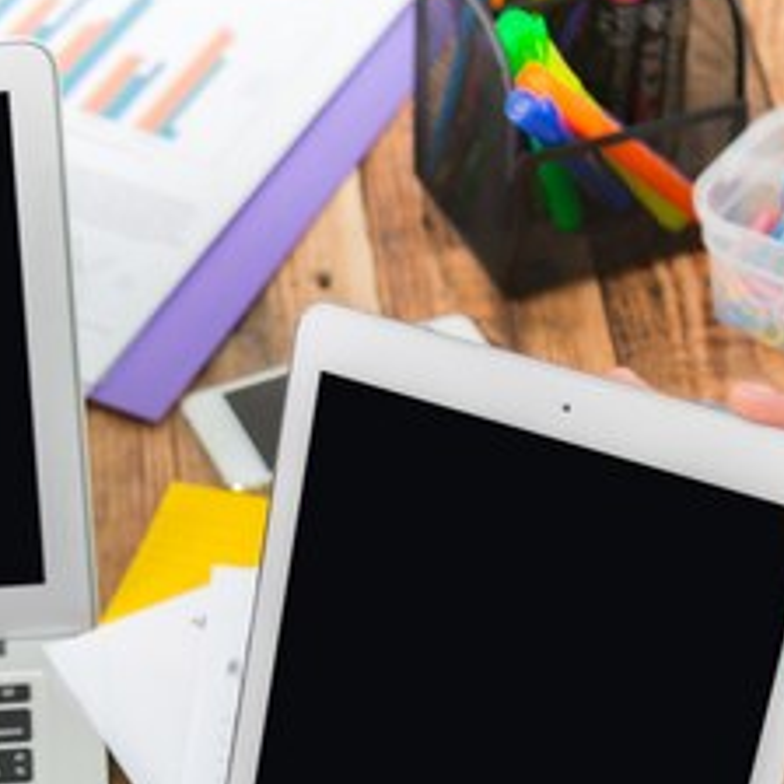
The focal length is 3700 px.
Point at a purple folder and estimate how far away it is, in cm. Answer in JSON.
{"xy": [260, 232], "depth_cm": 151.0}
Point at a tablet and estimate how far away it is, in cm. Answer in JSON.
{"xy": [519, 712], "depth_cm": 115.7}
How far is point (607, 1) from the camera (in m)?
1.423
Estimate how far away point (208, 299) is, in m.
1.482
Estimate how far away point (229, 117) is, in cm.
156.2
